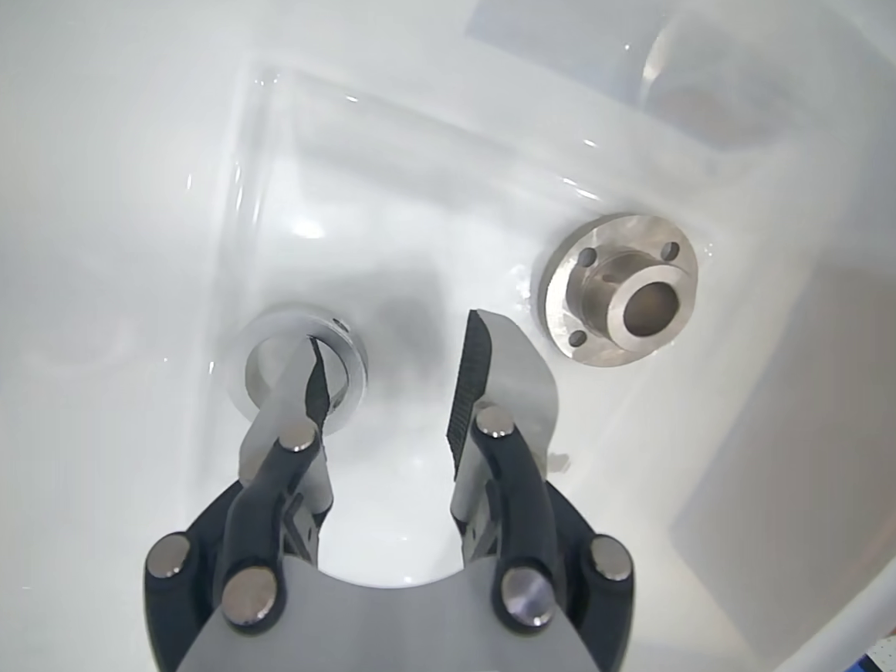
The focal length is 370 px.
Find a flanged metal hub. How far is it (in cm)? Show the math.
Pixel: (618, 289)
Edges: (540, 290), (695, 290)
Apparent span = 695 − 540 = 155 px
True span ≈ 6.0 cm
Depth = focal length × true span ÷ apparent span = 370 × 6.0 ÷ 155 = 14.3 cm
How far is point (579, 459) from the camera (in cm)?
18.0
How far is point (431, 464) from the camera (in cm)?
17.8
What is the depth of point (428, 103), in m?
0.12
